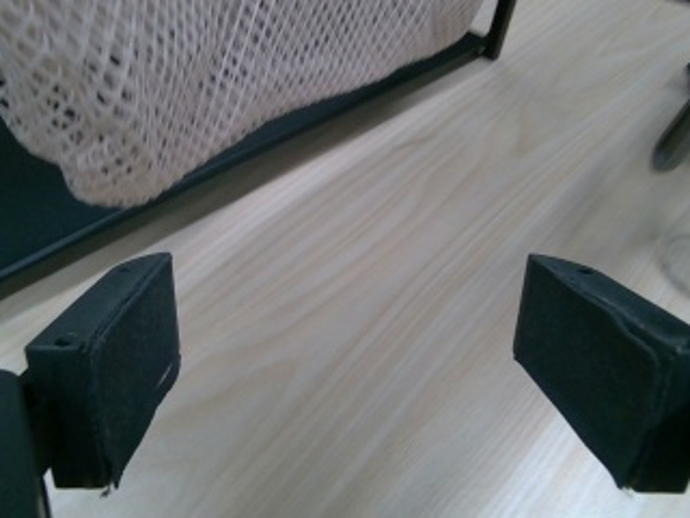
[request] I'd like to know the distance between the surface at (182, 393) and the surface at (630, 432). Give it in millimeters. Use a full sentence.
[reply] The actual distance between the surface at (182, 393) and the surface at (630, 432) is close to 167 mm.
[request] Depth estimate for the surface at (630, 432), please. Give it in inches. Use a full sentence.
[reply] From where the picture was taken, the surface at (630, 432) is about 2.9 in away.
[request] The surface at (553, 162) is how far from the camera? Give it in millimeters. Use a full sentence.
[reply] The range from the camera to the surface at (553, 162) is 305 mm.
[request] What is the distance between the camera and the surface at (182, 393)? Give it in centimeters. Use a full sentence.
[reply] In camera coordinates, the surface at (182, 393) has a depth of 19.4 cm.
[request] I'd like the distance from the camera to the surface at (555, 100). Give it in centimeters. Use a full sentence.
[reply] The distance from the camera to the surface at (555, 100) is 35.0 cm.
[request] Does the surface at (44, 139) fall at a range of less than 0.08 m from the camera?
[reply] no
